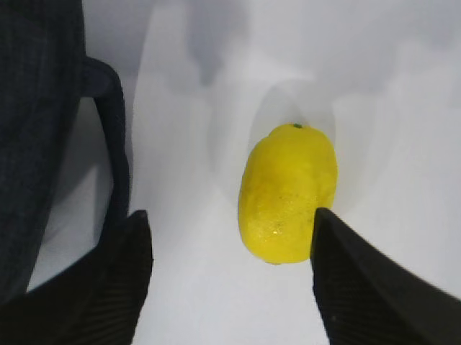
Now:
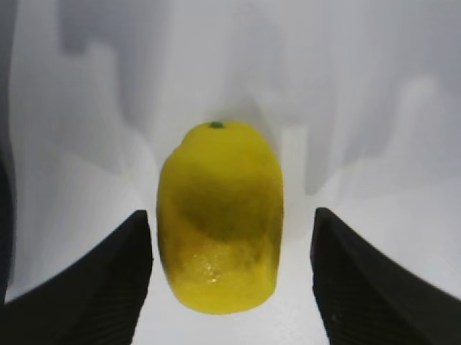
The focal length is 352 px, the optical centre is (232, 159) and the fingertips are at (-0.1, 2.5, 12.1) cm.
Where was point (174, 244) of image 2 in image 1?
[254, 199]
